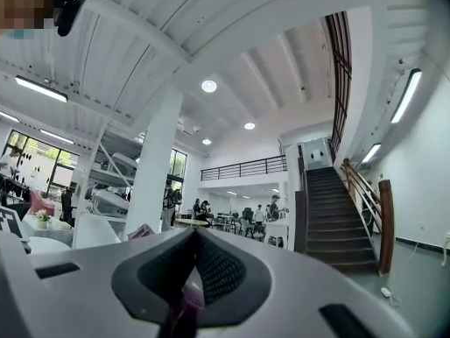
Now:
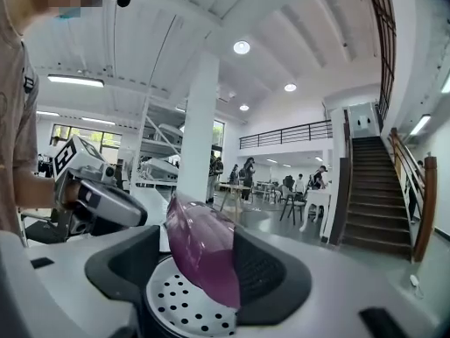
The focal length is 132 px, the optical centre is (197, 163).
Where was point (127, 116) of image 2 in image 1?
[87, 136]
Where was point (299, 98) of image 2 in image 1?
[258, 135]
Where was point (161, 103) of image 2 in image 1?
[118, 131]
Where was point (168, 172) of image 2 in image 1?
[117, 207]
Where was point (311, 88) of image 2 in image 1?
[269, 127]
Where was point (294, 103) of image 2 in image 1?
[253, 140]
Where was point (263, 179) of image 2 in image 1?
[223, 210]
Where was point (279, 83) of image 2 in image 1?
[240, 121]
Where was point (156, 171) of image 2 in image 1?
[104, 204]
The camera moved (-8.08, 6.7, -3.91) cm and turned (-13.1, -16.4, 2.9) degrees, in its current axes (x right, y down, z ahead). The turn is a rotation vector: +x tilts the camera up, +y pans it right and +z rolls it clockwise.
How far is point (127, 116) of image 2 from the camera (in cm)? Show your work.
Same point in image 1: (87, 136)
Lens distortion: too large to triangulate
Depth by eye ≈ 416.3 cm
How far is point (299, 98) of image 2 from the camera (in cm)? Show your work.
Same point in image 1: (258, 135)
Lens distortion: too large to triangulate
Depth by eye ≈ 533.5 cm
